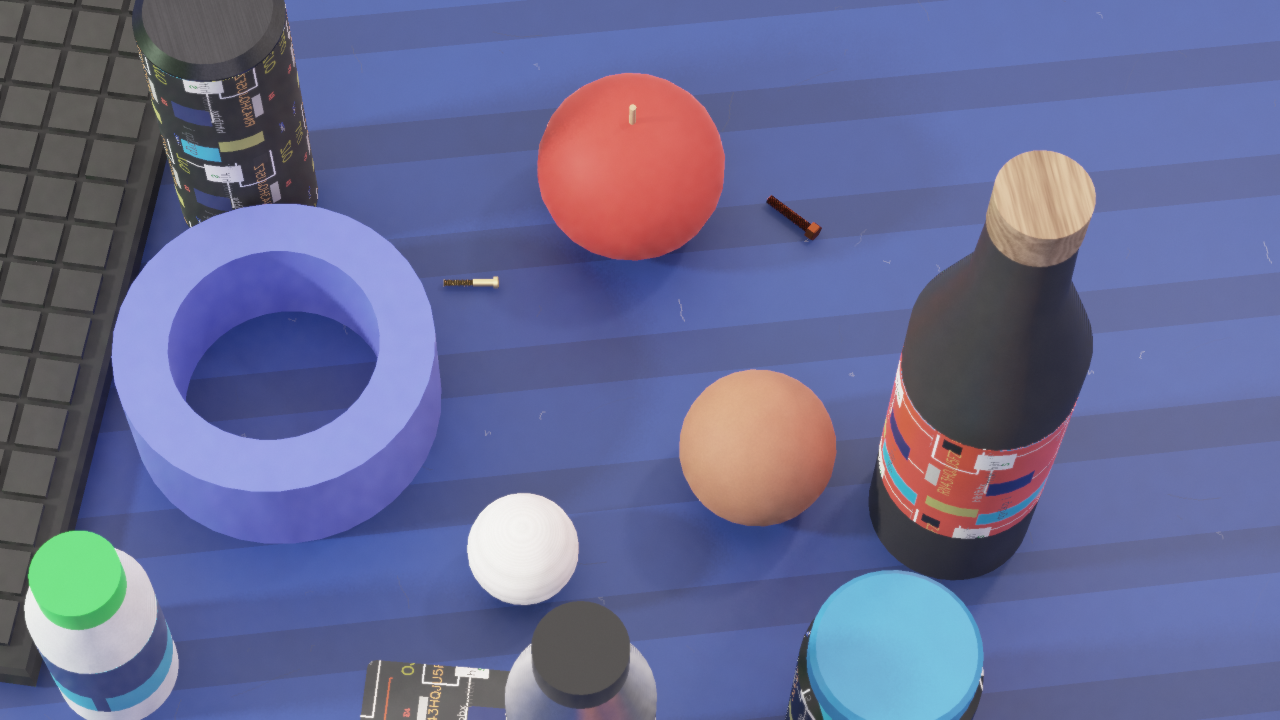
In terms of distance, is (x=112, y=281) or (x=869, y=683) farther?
(x=112, y=281)

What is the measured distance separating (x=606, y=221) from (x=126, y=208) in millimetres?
187

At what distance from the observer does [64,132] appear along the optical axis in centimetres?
104.5

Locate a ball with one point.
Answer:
(523, 549)

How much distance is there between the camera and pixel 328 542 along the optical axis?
38.84 inches

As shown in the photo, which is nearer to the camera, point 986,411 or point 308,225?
point 986,411

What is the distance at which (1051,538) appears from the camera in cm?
99.3

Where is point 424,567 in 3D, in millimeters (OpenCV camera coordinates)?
(-79, 76, 983)

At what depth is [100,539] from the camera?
0.89 metres

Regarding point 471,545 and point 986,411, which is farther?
point 471,545

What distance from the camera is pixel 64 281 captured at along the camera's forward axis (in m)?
1.01

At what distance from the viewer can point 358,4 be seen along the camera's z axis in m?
1.09

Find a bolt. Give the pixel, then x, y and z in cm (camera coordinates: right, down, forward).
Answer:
[474,282], at (-6.3, -3.0, 103.1)

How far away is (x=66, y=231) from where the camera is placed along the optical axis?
1.03 meters

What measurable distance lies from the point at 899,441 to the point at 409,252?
22.6 cm

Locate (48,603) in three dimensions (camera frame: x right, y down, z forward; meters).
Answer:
(-0.192, 0.079, 0.877)

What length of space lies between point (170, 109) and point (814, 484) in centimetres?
26.3

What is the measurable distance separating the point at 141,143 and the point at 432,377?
0.542 feet

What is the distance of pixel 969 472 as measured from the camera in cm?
89.9
